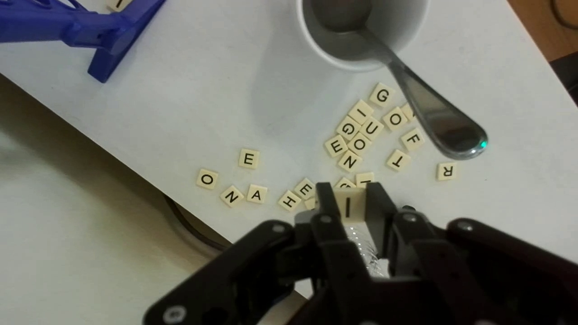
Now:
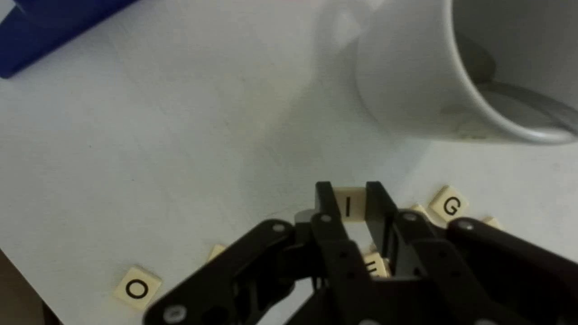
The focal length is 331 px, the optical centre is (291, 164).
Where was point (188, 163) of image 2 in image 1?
[213, 105]
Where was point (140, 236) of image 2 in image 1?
[200, 151]
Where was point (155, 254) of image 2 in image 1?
[210, 159]
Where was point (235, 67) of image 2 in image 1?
[223, 39]
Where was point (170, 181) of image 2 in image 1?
[206, 117]
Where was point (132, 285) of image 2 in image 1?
[204, 177]
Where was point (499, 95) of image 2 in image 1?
[364, 36]
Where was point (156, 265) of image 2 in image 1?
[213, 164]
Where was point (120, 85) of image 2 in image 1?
[161, 69]
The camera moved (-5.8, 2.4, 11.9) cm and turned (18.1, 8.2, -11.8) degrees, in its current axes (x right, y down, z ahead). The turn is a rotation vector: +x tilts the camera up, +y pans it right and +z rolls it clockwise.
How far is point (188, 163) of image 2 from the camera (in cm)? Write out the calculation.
In image 1: (213, 105)
Lens distortion: small
Without the rotation = (213, 105) rotated by (-18.1, -8.2, 11.8) degrees = (166, 189)
Shift in y = 189 - 163 = 26 px
Pixels from centre = 189 - 164 = 25 px
Depth = (focal length * move down - pixels from centre * move ahead) / shift = (331 * 2.4 - 25 * 11.9) / 26 = (794.4 - 297.5) / 26 = 496.9 / 26 = 19.1 cm
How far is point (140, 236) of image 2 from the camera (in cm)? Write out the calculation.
In image 1: (200, 151)
Lens distortion: small
Without the rotation = (200, 151) rotated by (-18.1, -8.2, 11.8) degrees = (137, 234)
Shift in x = 137 - 140 = -3 px, too small to triangulate
Depth by eye: about 18.3 cm
